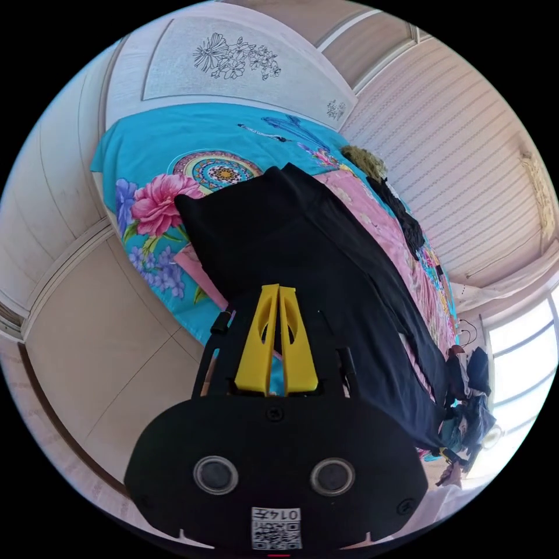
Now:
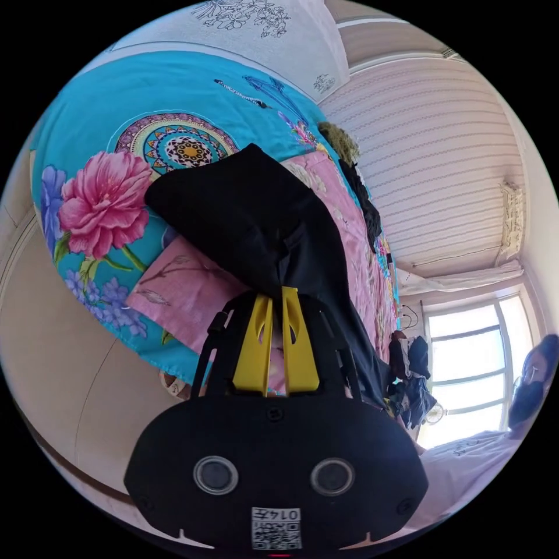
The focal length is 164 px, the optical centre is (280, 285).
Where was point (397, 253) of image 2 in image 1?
[448, 265]
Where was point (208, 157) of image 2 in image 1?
[238, 177]
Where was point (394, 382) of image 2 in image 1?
[453, 404]
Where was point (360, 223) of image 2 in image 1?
[395, 230]
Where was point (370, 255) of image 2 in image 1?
[412, 261]
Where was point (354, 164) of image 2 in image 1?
[384, 179]
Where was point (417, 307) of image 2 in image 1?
[477, 321]
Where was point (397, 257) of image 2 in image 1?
[450, 270]
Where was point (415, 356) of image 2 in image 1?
[474, 370]
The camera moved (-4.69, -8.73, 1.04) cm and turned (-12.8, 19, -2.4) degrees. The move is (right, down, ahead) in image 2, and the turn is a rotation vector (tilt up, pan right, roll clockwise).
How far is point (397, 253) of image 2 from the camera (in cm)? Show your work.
Same point in image 1: (448, 265)
Lens distortion: too large to triangulate
Depth ≈ 187.7 cm
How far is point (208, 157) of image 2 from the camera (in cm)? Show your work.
Same point in image 1: (238, 177)
Lens distortion: too large to triangulate
Depth ≈ 16.3 cm
